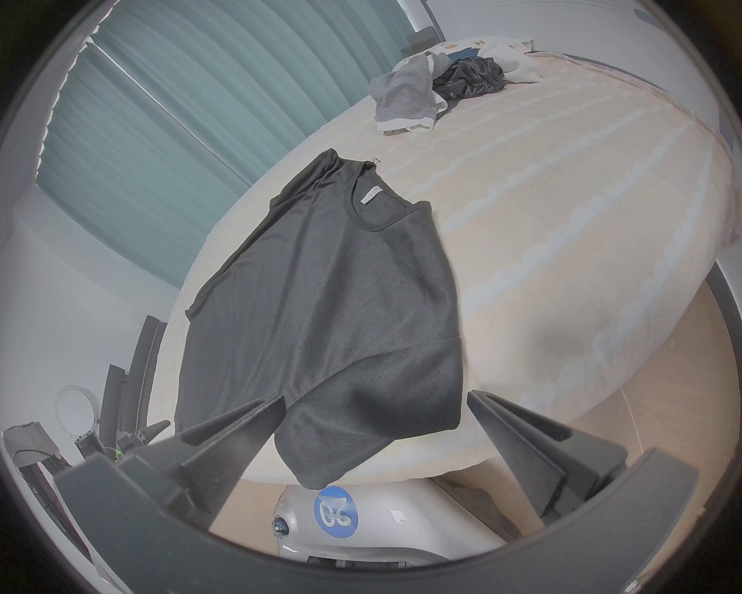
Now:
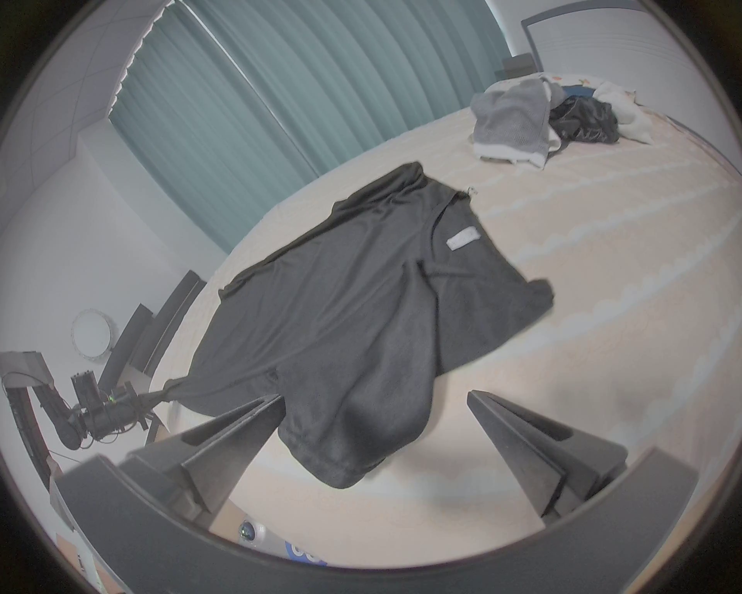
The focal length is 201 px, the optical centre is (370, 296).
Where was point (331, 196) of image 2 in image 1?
[266, 197]
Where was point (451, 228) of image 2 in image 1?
[363, 191]
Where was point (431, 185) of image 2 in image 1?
[346, 164]
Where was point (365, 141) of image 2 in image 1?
[288, 142]
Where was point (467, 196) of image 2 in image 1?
[373, 165]
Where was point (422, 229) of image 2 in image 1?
[342, 198]
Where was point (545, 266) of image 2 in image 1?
[429, 193]
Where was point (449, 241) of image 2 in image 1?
[362, 200]
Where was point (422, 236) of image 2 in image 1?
[343, 203]
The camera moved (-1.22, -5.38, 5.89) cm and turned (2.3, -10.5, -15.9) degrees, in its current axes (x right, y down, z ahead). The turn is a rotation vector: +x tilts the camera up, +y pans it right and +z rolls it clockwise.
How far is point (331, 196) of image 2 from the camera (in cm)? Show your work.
In image 1: (266, 197)
Lens distortion: too large to triangulate
Estimated depth ≈ 58.3 cm
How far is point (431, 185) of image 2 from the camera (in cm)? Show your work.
In image 1: (346, 164)
Lens distortion: too large to triangulate
Estimated depth ≈ 28.1 cm
